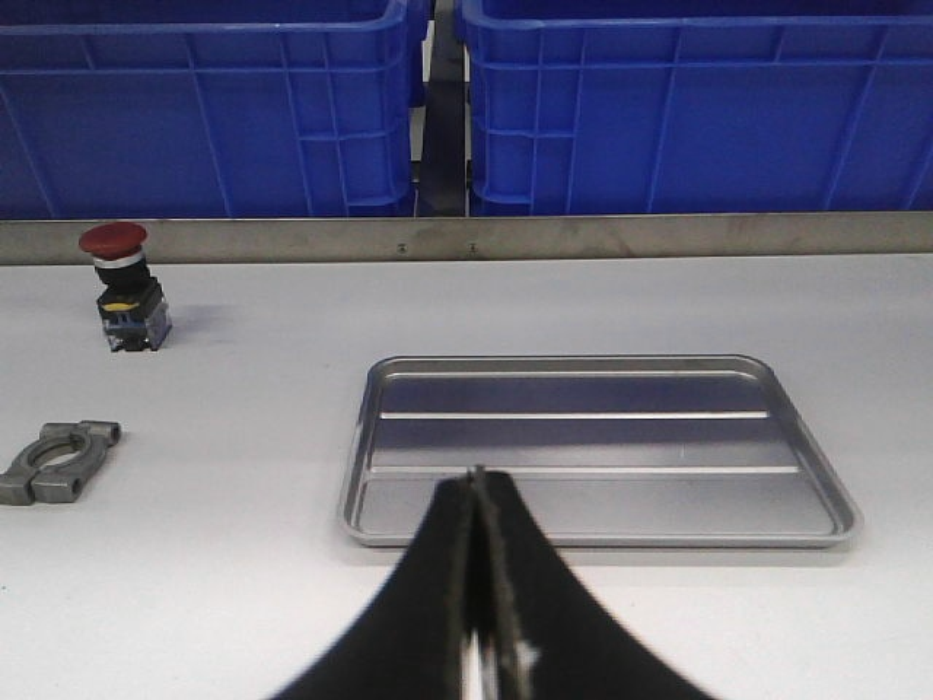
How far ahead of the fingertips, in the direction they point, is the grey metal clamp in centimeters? 20.2 cm.
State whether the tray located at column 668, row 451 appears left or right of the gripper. Right.
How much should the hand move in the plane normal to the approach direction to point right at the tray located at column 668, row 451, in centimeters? Right: 10.3 cm / down: 11.3 cm.
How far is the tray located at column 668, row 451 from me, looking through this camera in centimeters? 36.5 cm.
